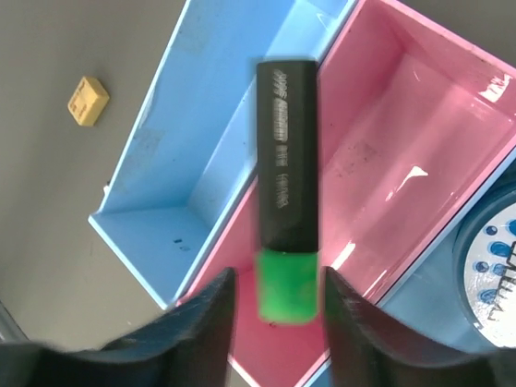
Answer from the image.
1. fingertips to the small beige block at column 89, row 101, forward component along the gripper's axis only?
0.175 m
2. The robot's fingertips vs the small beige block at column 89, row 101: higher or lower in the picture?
lower
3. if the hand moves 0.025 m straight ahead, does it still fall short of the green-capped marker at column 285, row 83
yes
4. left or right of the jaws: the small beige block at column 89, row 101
left
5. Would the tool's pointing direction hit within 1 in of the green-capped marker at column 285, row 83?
no
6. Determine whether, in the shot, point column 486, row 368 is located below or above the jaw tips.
below
